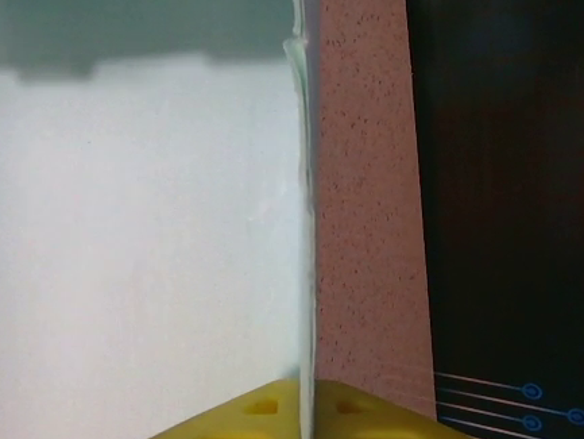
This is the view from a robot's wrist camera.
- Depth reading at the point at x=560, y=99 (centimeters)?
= 40
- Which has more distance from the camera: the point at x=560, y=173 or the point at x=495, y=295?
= point at x=495, y=295
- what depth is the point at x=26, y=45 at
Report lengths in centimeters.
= 13
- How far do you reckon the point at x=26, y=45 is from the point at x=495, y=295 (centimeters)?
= 45
